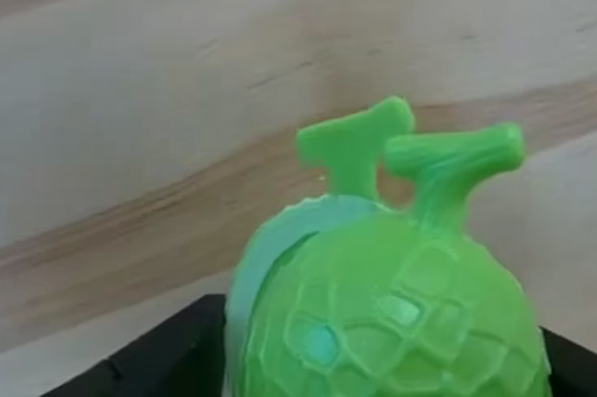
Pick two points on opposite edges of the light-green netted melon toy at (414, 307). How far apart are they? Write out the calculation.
Actual size ~ 5.2 cm
Edge pixels: (226, 307), (529, 307)
Size in pixels = 529 - 226 = 303 px
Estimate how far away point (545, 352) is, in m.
0.08
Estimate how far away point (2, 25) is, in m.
0.09
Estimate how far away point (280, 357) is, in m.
0.07
